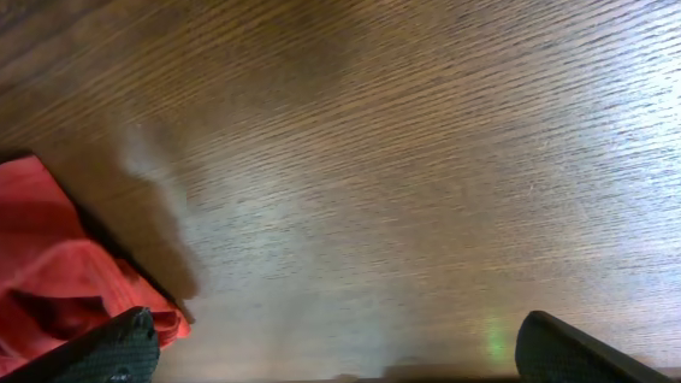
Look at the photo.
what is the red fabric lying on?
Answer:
the brown wooden surface
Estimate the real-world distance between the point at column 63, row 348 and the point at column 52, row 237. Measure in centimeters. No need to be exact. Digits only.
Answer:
18
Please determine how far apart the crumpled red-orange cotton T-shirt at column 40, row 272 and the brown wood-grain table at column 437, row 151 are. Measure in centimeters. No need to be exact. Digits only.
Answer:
22
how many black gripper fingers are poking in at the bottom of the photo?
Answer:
there are two.
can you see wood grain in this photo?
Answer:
yes, you can
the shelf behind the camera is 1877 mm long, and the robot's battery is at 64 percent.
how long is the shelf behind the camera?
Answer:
1877 mm
